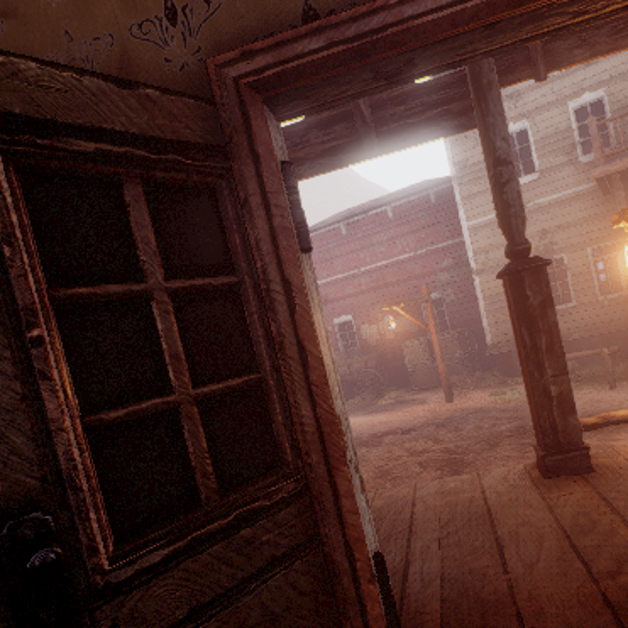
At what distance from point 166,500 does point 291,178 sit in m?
1.19

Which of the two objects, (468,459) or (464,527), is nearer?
(464,527)

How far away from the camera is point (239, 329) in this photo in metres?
1.82

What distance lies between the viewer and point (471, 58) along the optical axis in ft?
6.07

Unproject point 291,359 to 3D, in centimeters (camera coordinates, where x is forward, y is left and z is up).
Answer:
(167, 6, -15)

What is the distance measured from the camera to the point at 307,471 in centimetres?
166

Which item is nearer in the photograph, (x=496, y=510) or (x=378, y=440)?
(x=496, y=510)

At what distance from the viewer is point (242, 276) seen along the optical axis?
1.70 metres

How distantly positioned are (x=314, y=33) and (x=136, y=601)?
1.60m

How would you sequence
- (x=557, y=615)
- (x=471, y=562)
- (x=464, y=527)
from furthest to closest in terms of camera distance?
(x=464, y=527) → (x=471, y=562) → (x=557, y=615)

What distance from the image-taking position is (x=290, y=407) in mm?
1671

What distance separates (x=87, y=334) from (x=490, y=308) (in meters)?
16.2

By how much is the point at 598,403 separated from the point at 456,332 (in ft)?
26.0

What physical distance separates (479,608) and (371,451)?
8.81 metres

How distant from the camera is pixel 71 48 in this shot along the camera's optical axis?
1.96 meters

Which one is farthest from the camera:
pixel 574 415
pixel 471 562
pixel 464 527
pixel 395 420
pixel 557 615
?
pixel 395 420

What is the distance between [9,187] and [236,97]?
0.73 m

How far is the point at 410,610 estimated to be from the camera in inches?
99.0

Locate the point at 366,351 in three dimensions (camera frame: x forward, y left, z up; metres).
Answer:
(22.49, -2.24, -1.68)

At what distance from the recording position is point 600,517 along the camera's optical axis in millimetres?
3065

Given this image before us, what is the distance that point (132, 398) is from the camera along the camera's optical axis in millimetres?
1907

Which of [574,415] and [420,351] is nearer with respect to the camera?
[574,415]

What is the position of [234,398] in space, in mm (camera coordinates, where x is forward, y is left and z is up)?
(1825, 265, -296)
